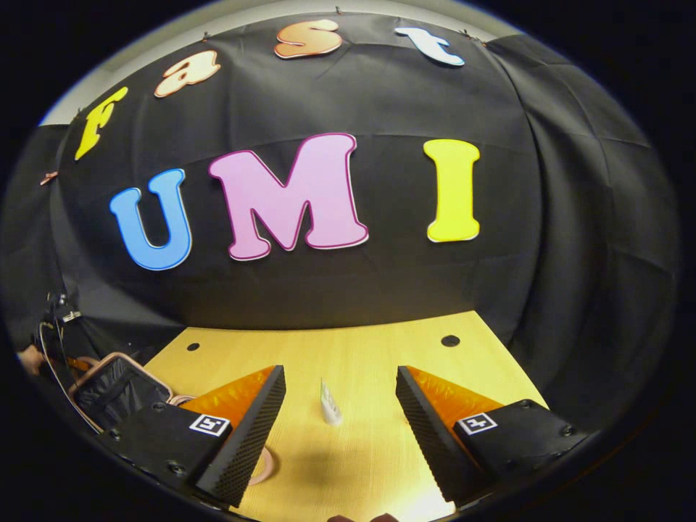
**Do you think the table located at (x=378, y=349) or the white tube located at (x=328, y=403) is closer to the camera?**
The white tube.

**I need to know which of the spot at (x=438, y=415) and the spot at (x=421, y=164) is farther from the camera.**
The spot at (x=421, y=164).

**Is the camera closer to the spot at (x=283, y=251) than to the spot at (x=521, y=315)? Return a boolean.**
True

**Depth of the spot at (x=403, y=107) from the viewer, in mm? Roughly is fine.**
~463mm.

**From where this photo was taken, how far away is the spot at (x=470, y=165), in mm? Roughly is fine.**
~521mm.

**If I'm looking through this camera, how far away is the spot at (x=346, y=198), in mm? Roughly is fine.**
~526mm.

